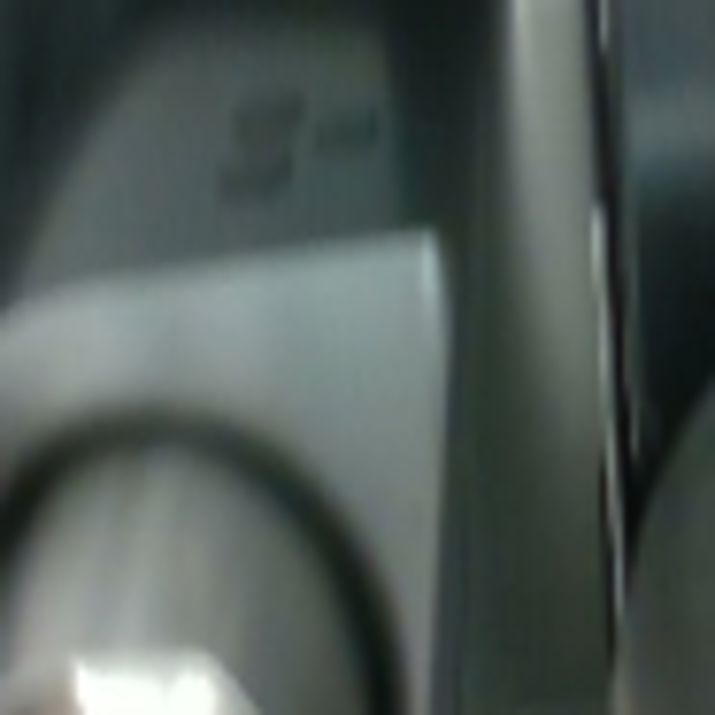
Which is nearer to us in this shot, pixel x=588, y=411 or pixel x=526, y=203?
pixel x=588, y=411
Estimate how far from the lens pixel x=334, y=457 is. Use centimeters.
38.3
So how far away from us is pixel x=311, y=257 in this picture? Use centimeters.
37.3
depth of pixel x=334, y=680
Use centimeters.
37.7
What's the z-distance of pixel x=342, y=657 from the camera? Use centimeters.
38.2
